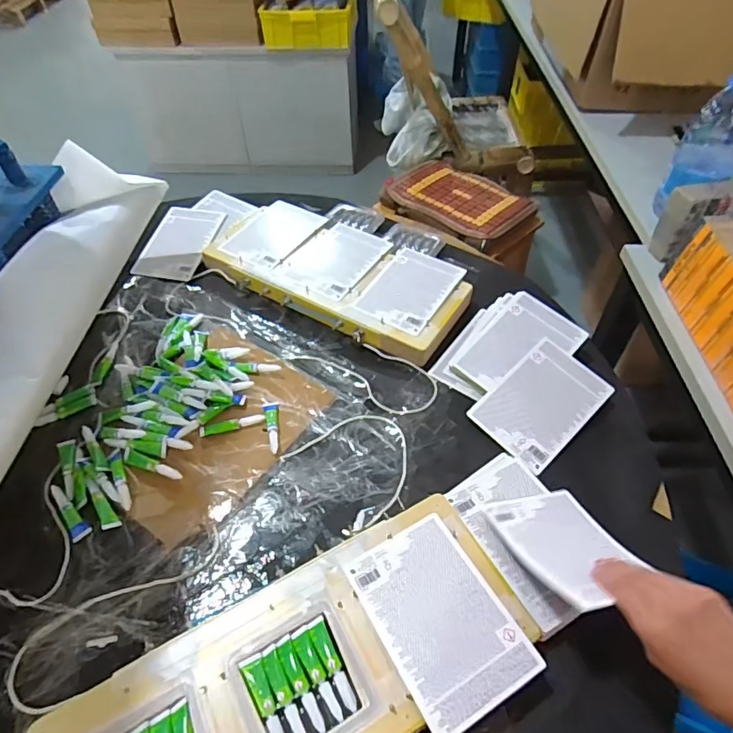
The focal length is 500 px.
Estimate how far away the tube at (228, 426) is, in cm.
64.4
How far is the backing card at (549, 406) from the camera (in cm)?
66.0
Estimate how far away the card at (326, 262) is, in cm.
83.3
